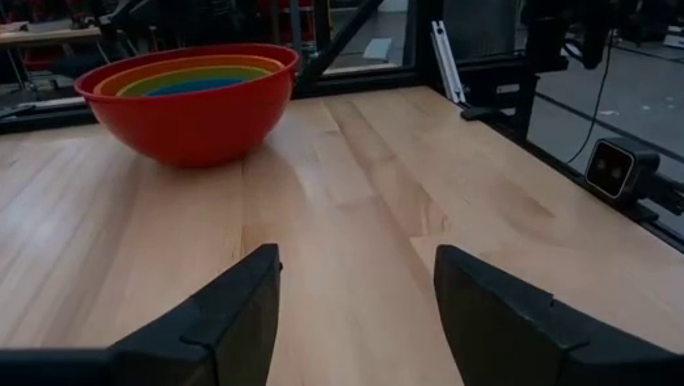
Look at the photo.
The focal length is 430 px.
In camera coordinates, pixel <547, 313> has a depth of seventy-one millimetres.
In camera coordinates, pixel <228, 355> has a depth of sixty-three millimetres.
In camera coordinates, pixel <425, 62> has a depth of seven hundred fifty-four millimetres.
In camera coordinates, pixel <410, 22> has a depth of seven hundred forty-five millimetres.
